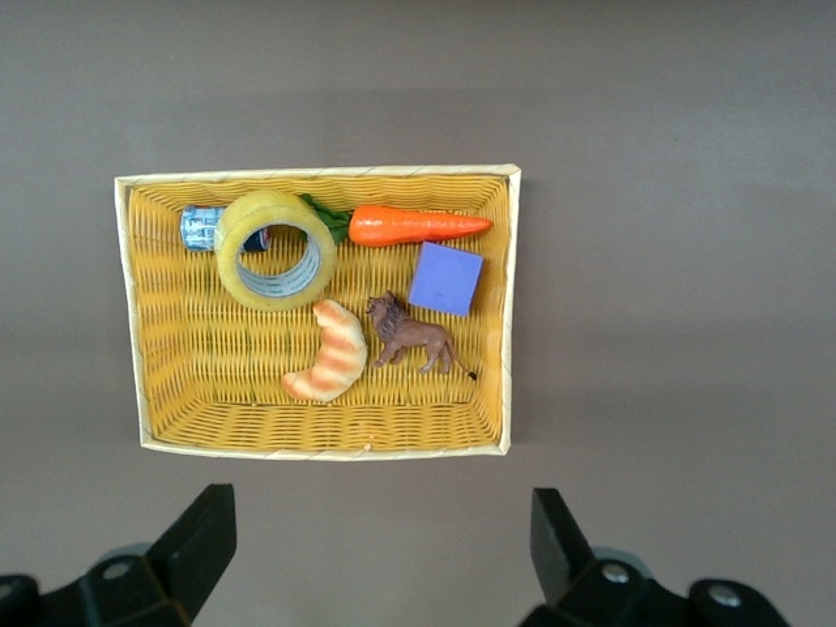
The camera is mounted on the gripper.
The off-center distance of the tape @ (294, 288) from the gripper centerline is 11.5 centimeters to the left.
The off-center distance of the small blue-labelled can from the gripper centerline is 20.5 centimeters to the left.
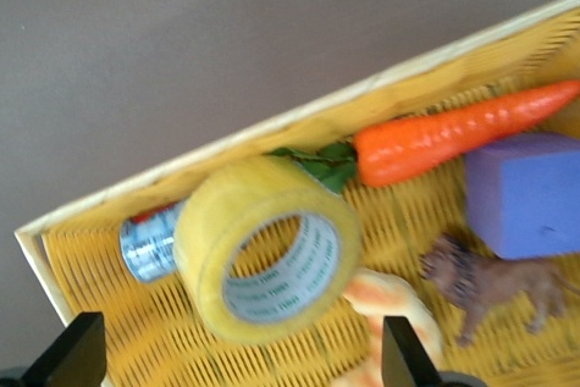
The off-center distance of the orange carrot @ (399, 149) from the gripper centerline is 8.9 centimeters to the right.
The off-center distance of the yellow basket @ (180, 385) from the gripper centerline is 6.9 centimeters to the left.
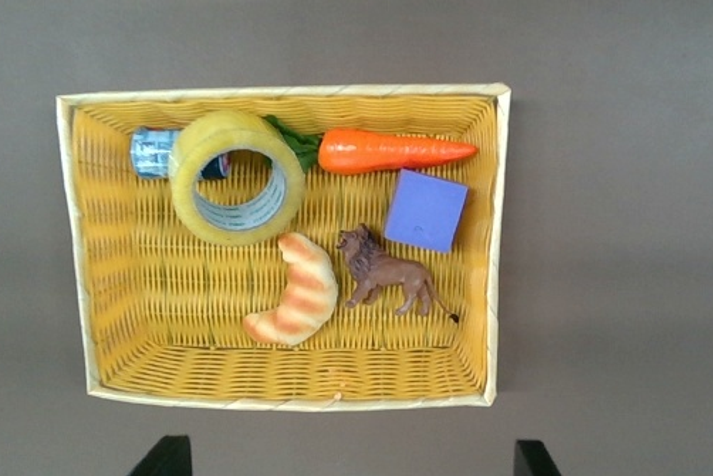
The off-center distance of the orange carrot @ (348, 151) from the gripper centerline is 2.7 centimeters to the left.
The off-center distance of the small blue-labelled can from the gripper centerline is 20.1 centimeters to the left.
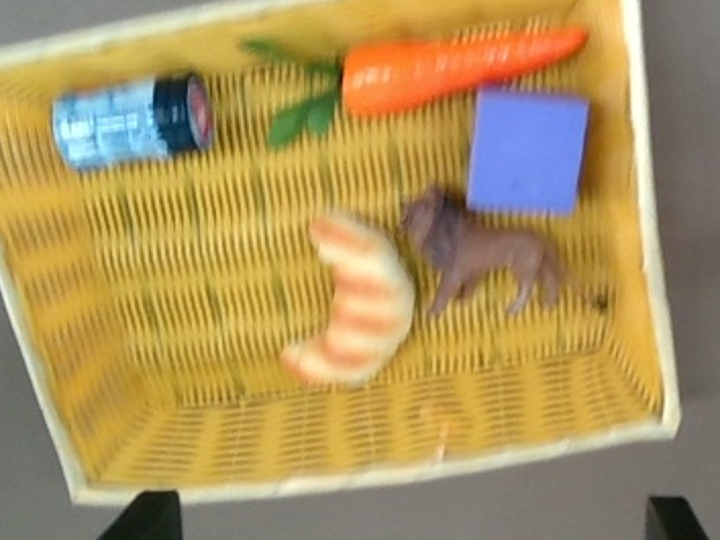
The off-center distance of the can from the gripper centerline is 16.5 centimeters to the left.
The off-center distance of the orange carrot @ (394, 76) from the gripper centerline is 3.1 centimeters to the left.
